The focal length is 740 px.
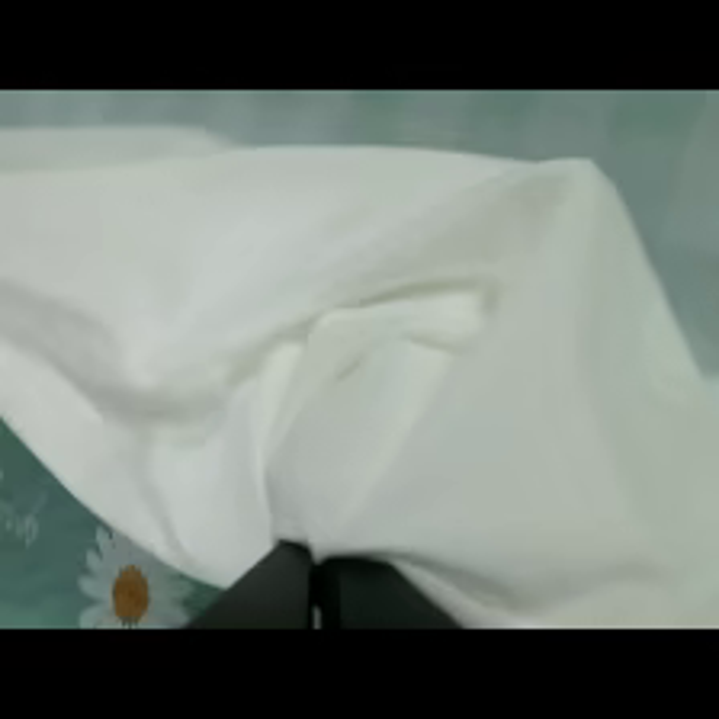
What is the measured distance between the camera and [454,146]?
1.391ft

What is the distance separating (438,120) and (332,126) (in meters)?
0.07

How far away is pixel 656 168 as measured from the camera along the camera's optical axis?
13.88 inches

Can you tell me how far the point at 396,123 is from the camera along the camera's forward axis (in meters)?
0.44

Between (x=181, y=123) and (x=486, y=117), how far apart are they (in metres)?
0.25

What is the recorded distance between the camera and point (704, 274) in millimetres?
337

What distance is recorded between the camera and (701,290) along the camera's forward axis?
33.7 centimetres

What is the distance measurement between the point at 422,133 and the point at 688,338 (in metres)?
0.19

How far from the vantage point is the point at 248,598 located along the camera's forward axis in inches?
5.58

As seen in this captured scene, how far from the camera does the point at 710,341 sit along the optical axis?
0.34m

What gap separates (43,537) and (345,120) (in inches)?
16.06

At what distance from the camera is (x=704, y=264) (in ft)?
1.11

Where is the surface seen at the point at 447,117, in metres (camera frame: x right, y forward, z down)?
(0.078, 0.424, -0.163)

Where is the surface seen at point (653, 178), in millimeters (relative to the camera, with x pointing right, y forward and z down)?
(163, 353, -106)

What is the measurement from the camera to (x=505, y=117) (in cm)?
40.4

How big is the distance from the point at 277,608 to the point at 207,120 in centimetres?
47.5

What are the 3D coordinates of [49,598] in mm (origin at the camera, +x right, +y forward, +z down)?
(-211, 593, 160)
